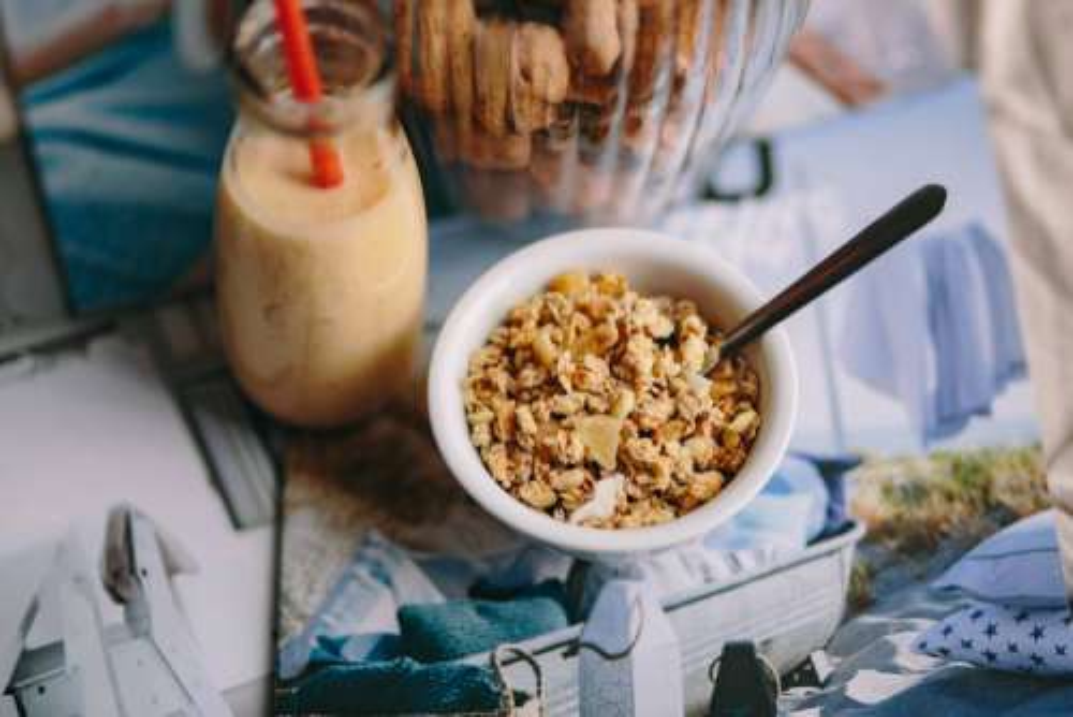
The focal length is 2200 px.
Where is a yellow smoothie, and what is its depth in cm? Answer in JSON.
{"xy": [320, 273], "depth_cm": 66.1}
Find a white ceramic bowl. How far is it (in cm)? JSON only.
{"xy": [644, 277], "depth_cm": 70.3}
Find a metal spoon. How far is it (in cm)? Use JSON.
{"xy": [840, 265], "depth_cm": 66.2}
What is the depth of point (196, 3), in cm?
74.0
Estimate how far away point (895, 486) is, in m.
0.72
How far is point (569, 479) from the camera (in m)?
0.66
